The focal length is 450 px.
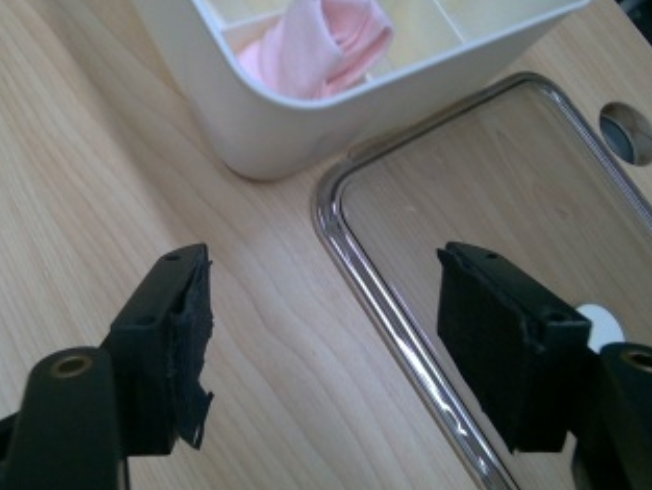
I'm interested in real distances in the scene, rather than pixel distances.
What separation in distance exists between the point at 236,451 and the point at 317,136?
0.13m

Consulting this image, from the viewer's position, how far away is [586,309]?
0.852ft

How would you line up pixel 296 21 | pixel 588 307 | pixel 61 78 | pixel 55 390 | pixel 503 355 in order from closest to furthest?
pixel 55 390
pixel 503 355
pixel 296 21
pixel 61 78
pixel 588 307

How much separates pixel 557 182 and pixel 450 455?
0.17 metres

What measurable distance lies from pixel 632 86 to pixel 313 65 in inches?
11.17

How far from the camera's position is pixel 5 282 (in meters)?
0.17

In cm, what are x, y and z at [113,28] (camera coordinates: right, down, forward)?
(-10.8, -11.1, 22.1)

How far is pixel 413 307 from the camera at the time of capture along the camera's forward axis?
231 millimetres

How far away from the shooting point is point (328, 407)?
203 millimetres

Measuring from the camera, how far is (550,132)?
0.30 m

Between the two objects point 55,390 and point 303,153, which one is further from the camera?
point 303,153

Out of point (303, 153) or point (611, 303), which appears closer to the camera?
point (303, 153)

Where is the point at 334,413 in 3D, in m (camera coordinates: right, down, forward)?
(0.003, 0.075, 0.203)

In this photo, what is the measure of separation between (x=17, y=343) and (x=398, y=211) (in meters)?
0.19

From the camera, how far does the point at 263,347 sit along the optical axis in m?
0.20

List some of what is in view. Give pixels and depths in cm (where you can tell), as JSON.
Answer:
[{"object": "clear lid", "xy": [388, 297]}, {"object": "white box", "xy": [284, 119], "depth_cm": 16.0}]

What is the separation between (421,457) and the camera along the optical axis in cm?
21.1

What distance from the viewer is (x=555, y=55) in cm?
32.8
